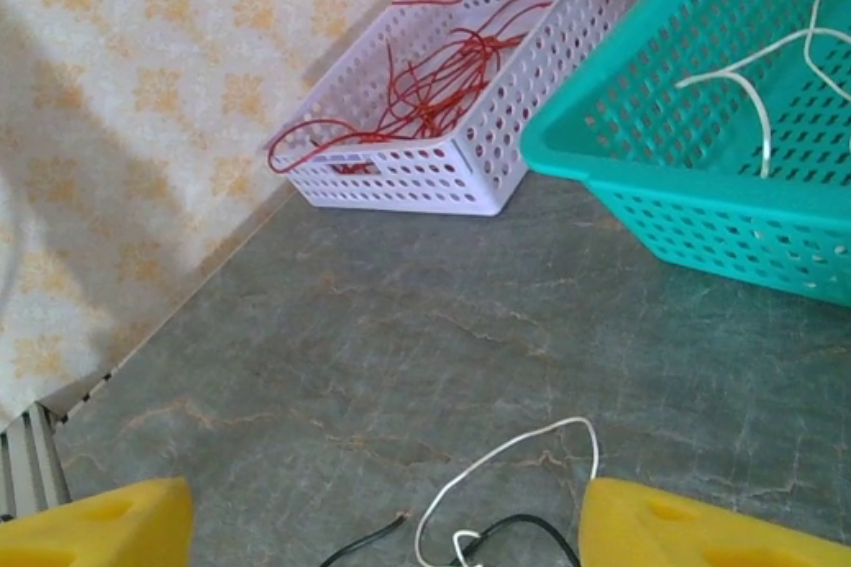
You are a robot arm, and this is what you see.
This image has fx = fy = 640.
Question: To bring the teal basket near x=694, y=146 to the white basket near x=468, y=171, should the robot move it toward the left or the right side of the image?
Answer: left

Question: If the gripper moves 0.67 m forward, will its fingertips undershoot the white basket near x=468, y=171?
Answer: no

